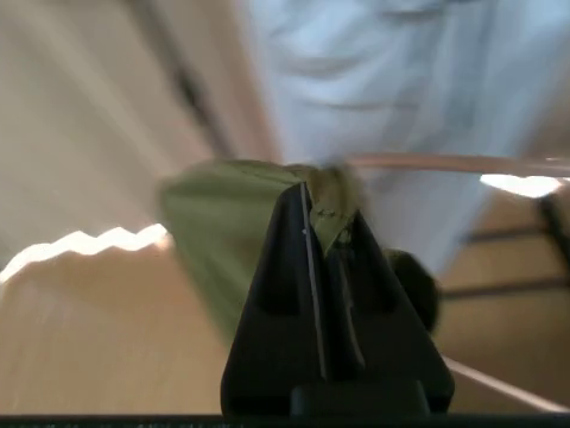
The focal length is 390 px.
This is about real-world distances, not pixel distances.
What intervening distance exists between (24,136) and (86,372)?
0.816 meters

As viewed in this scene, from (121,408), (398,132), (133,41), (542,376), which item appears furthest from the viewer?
(121,408)

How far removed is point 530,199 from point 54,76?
1282 mm

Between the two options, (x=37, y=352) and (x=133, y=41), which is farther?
(x=37, y=352)

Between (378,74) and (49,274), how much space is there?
155.4 centimetres

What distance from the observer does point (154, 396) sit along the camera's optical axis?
47.40 inches

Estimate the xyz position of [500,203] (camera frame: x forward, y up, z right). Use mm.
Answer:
(1161, 30, 648)

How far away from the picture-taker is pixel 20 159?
1028 mm

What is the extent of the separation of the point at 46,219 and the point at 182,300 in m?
0.532

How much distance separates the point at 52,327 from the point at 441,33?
1.577 meters

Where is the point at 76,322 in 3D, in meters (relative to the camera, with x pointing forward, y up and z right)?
(1.401, -0.399, -0.764)

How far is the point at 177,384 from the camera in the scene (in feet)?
3.943

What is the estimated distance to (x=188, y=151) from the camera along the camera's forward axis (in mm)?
1043

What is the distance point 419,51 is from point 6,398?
1.669 meters

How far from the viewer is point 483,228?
114.1 centimetres

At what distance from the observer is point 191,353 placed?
1.239 metres

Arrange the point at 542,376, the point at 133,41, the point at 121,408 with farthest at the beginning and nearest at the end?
the point at 121,408 → the point at 542,376 → the point at 133,41

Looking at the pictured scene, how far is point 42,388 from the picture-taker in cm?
131.9

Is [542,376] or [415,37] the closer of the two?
[415,37]

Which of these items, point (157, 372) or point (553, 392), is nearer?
point (553, 392)

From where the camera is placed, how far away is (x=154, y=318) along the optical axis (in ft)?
4.373

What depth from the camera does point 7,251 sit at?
1483mm

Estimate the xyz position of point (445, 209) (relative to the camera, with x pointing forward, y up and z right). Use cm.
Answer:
(57.8, 0.6, 24.0)
